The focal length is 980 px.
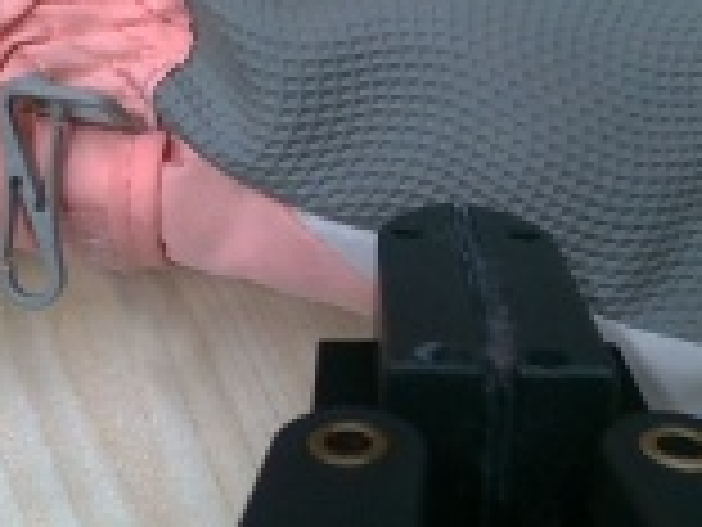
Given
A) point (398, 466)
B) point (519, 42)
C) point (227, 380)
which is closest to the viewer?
point (398, 466)

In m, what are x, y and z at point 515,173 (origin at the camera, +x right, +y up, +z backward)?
(0.016, 0.009, -0.094)

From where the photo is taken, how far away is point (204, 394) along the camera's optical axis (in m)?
0.14

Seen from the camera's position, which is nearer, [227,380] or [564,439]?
[564,439]

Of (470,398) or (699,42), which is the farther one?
(699,42)

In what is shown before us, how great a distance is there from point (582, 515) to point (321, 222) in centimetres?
3.9

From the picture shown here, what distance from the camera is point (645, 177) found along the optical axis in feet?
0.31

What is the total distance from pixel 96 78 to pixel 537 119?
5.2 cm

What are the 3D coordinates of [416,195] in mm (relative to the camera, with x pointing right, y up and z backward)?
(6, 7, -97)

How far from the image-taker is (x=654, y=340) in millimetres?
95

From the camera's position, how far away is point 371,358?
8.5 centimetres

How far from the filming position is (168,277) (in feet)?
0.47

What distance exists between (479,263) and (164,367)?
67 millimetres

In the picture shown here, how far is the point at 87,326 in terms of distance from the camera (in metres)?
0.14

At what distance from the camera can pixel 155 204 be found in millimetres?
105

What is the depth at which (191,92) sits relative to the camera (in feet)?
0.32

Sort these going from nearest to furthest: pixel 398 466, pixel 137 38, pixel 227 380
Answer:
pixel 398 466
pixel 137 38
pixel 227 380

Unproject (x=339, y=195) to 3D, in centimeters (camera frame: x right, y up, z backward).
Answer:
(-0.1, 0.7, -9.7)

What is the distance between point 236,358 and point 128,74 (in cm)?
4.8

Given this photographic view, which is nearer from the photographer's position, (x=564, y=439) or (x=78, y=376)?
(x=564, y=439)

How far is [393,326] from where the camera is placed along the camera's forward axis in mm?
77
